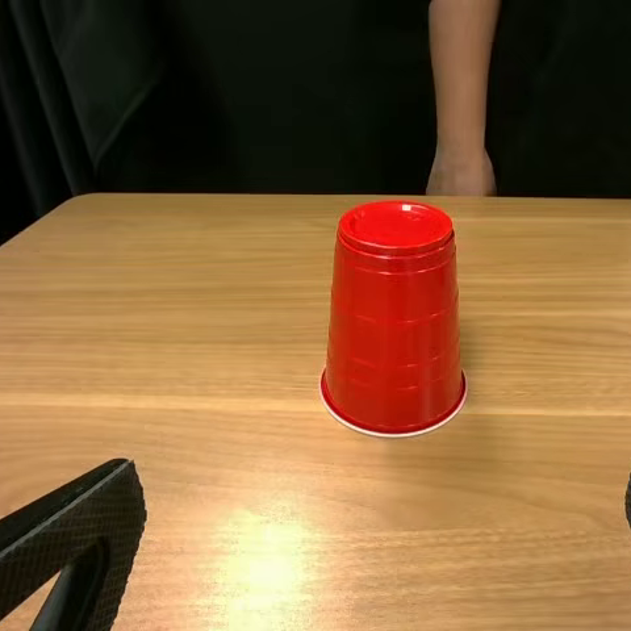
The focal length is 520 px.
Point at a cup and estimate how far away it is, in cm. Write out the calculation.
Pixel: (392, 381)
Opposite edges: (393, 201), (393, 435)
Span in the image = 435 − 201 = 234 px
Real span ≈ 13.4 cm
Distance = focal length × real span ÷ span in the image = 520 × 13.4 ÷ 234 = 29.8 cm
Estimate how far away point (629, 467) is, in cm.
28.0
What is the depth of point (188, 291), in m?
0.434
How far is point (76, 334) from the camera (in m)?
0.382
